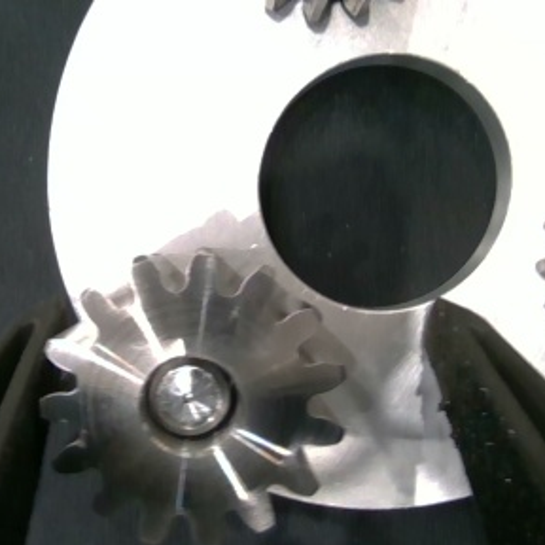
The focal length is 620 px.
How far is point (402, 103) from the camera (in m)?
0.130
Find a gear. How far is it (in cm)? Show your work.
Pixel: (184, 417)
Edges: (188, 520), (197, 254)
Size in the image = sqrt((197 - 188)**2 + (520 - 254)**2) = 266 px
Actual size ~ 4.3 cm
Distance from the camera = focal length * actual size / size in the image = 620 * 4.3 / 266 = 10.0 cm
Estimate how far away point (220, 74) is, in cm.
12.1
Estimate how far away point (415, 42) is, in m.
0.120
